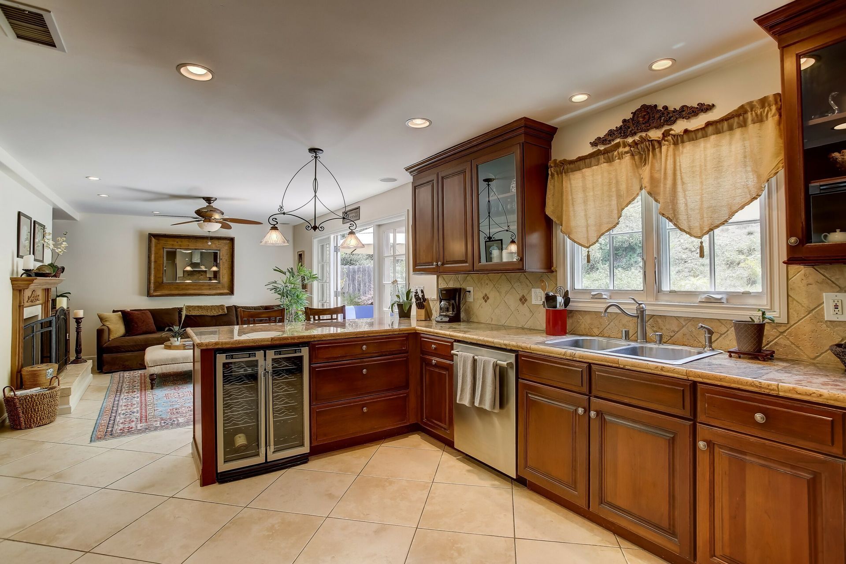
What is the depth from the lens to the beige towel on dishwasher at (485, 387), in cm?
265.4
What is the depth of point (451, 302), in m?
3.84
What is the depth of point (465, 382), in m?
2.85
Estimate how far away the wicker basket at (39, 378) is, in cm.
396.9
